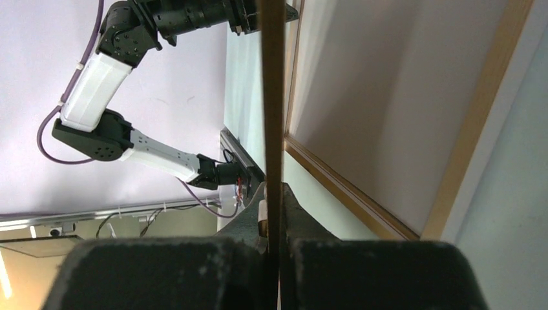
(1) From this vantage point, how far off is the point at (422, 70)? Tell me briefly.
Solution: Seen from the camera, the point at (422, 70) lies at a depth of 24.9 centimetres.
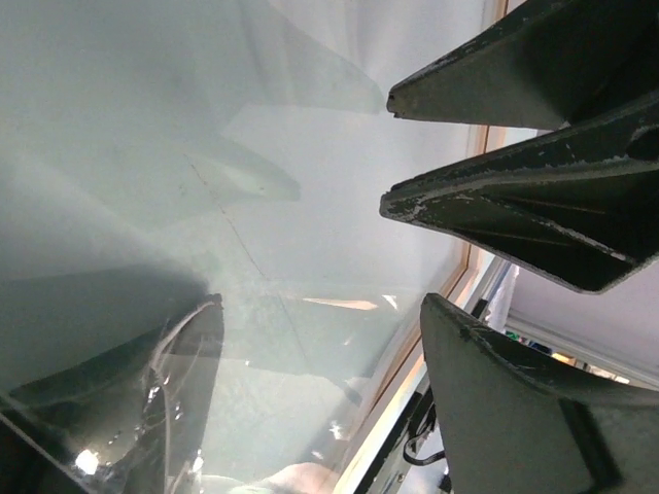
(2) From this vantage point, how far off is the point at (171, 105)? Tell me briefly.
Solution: Seen from the camera, the point at (171, 105) lies at a depth of 11.1 centimetres.
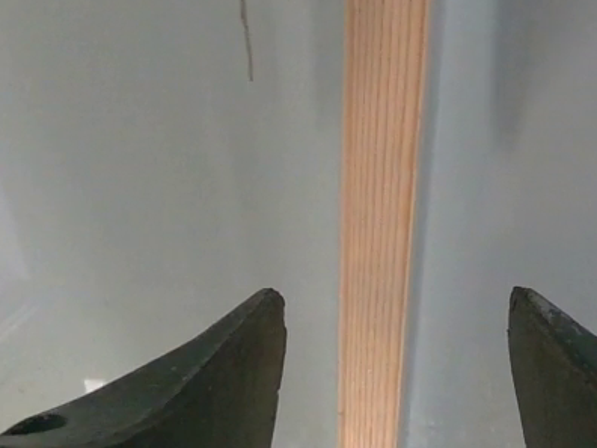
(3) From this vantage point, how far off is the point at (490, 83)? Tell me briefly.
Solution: Seen from the camera, the point at (490, 83) lies at a depth of 15.1 centimetres.
